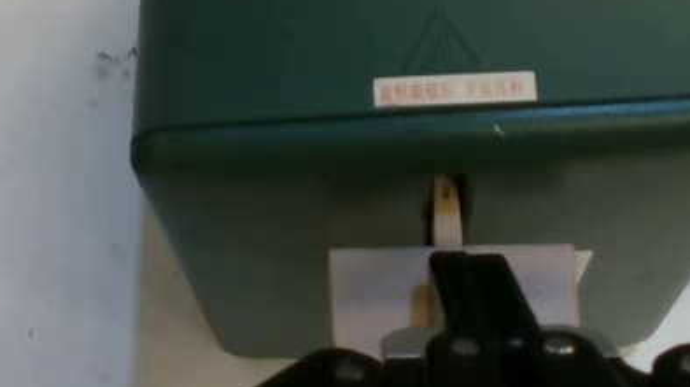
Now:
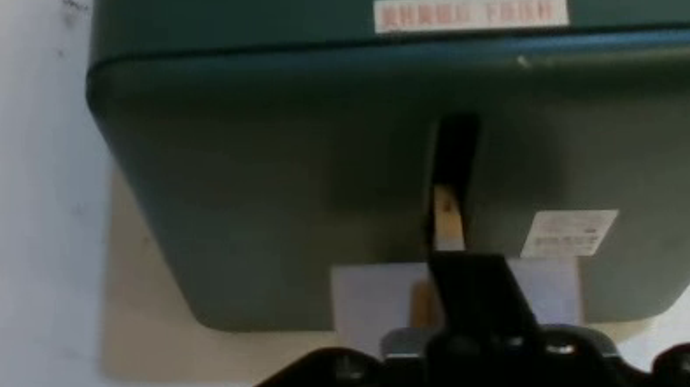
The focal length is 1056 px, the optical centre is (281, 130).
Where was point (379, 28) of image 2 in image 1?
[377, 103]
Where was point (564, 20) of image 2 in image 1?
[533, 95]
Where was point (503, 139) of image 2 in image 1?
[486, 193]
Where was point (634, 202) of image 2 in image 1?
[609, 243]
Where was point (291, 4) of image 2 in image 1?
[303, 82]
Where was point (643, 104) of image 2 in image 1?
[603, 164]
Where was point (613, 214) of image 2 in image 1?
[589, 254]
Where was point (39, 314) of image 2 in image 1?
[78, 343]
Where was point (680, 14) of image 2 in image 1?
[631, 90]
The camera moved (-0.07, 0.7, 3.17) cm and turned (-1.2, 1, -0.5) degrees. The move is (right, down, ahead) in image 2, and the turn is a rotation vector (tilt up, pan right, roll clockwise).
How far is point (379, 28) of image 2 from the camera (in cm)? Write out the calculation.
In image 1: (377, 103)
Lens distortion: small
Without the rotation = (377, 103) rotated by (1.2, -1, 0.5) degrees = (359, 82)
Parallax in y = 82 - 28 = 54 px
Pixels from centre = 82 - 130 = -48 px
Depth = (focal length · move down - pixels from centre · move ahead) / parallax = (1056 · 0.7 - (-48) · 3.17) / 54 = (739.2 - (-152.16)) / 54 = 891.36 / 54 = 16.5 cm
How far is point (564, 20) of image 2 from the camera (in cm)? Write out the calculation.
In image 1: (533, 95)
Lens distortion: small
Without the rotation = (533, 95) rotated by (1.2, -1, 0.5) degrees = (514, 75)
Parallax in y = 75 - 20 = 55 px
Pixels from centre = 75 - 130 = -55 px
Depth = (focal length · move down - pixels from centre · move ahead) / parallax = (1056 · 0.7 - (-55) · 3.17) / 55 = (739.2 - (-174.35)) / 55 = 913.55 / 55 = 16.6 cm
